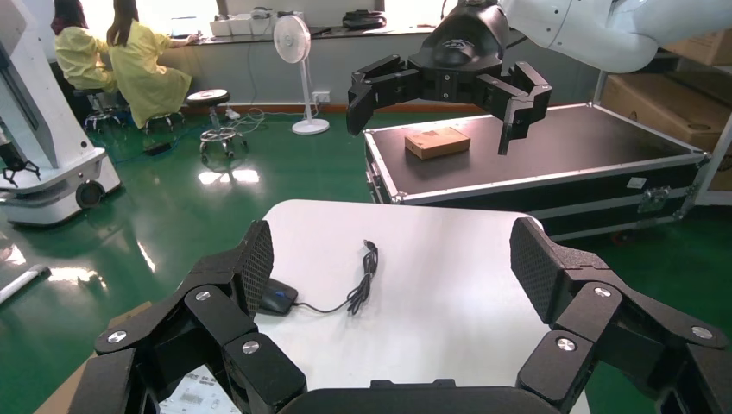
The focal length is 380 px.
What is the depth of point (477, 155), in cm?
159.1
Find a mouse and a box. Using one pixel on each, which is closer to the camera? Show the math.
Mouse: at (280, 293), depth: about 59.8 cm
Box: at (431, 144), depth: about 162.6 cm
Comparison: 59.8 < 162.6
Closer to the camera: mouse
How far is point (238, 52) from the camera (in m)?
3.49
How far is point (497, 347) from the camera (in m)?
0.52
